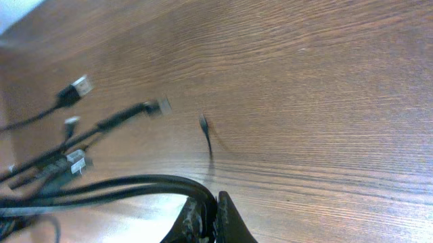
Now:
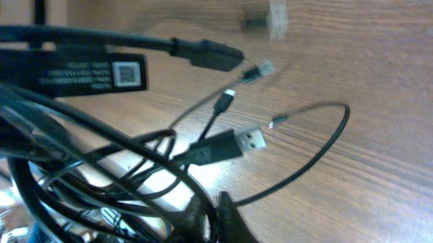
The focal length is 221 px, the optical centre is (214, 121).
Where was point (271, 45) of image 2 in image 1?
[186, 92]
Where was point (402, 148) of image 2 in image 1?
[320, 155]
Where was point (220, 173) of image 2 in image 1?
hidden
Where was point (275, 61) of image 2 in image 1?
[194, 105]
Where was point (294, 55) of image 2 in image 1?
[206, 95]
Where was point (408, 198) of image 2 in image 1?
[344, 200]
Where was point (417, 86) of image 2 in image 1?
[309, 97]
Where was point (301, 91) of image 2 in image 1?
[223, 126]
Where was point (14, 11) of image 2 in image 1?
out of view
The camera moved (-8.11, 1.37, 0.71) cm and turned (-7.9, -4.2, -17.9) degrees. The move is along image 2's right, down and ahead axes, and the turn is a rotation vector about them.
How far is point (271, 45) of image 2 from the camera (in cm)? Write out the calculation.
Same point in image 1: (186, 92)
Lens distortion: small
Without the rotation = (186, 92) rotated by (7.9, 4.2, 17.9) degrees = (217, 56)
Shift in x = 217 - 271 = -54 px
Pixels from centre = 217 - 214 = 3 px
Depth = (focal length × move right - pixels from centre × move ahead) / shift = (221 × (-8.11) - 3 × 0.71) / (-54) = (-1792.31 - 2.13) / (-54) = -1794.44 / (-54) = 33.2 cm
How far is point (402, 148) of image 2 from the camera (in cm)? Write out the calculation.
Same point in image 1: (320, 155)
Lens distortion: small
Without the rotation = (320, 155) rotated by (7.9, 4.2, 17.9) degrees = (326, 159)
Shift in x = 326 - 402 = -76 px
Pixels from centre = 326 - 214 = 112 px
Depth = (focal length × move right - pixels from centre × move ahead) / shift = (221 × (-8.11) - 112 × 0.71) / (-76) = (-1792.31 - 79.52) / (-76) = -1871.83 / (-76) = 24.6 cm
